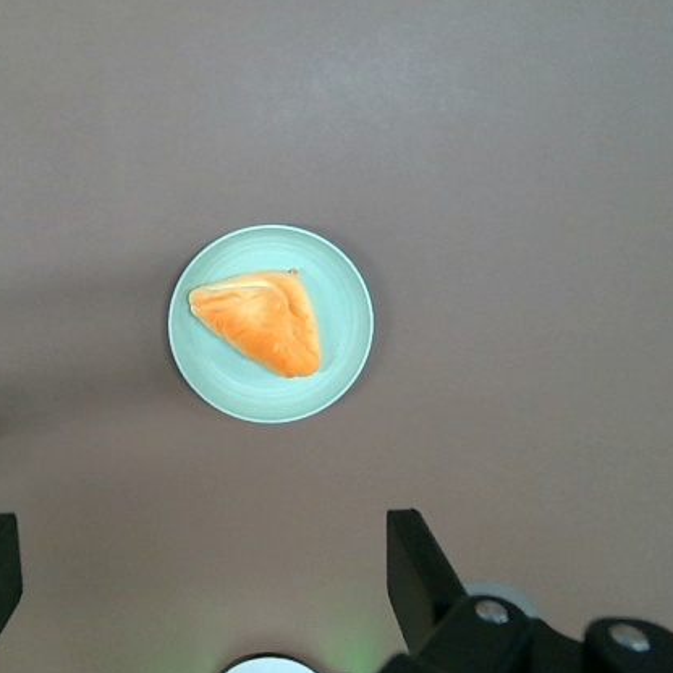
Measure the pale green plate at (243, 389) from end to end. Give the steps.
True span: about 20.0 cm
Edge pixels: (169, 324), (372, 324)
Span in the image = 372 - 169 = 203 px
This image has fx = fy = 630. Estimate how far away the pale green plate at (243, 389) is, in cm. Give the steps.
Depth = focal length * true span / span in the image = 630 * 20.0 / 203 = 62.1 cm
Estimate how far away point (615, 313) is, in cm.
62.7
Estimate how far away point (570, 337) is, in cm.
63.2
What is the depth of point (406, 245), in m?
0.614
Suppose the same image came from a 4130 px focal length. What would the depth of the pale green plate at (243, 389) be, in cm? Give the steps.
Depth = focal length * true span / span in the image = 4130 * 20.0 / 203 = 406.9 cm
